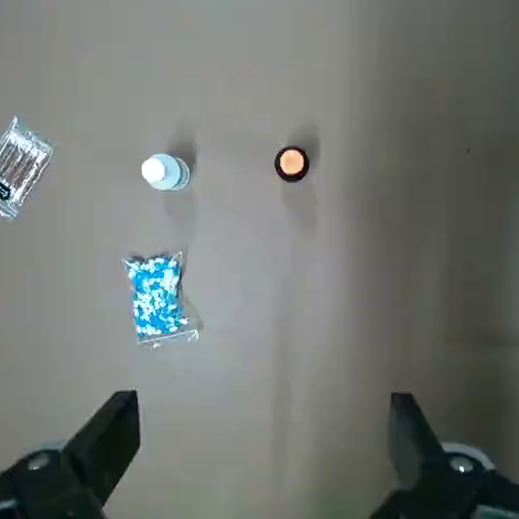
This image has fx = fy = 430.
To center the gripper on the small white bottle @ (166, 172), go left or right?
Left
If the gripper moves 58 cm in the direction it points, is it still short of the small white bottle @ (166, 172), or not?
No
